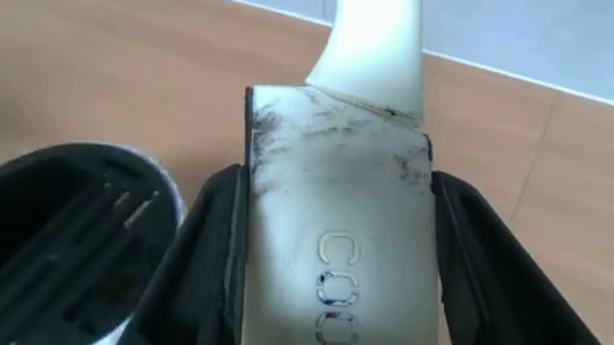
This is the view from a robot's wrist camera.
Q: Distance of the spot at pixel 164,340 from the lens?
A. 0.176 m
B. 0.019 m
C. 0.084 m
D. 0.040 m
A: C
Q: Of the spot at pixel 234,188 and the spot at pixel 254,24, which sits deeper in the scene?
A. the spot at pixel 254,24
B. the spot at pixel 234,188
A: A
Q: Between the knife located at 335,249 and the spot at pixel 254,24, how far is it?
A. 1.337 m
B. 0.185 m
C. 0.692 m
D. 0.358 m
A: C
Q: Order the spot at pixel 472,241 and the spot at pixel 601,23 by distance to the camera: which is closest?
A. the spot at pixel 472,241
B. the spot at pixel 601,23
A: A
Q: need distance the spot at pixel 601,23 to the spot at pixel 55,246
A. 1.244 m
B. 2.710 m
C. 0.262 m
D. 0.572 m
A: D
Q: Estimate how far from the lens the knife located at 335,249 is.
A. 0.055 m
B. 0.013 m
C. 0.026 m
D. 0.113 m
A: D
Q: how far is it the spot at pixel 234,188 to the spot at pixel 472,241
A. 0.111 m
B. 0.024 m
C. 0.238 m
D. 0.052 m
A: D
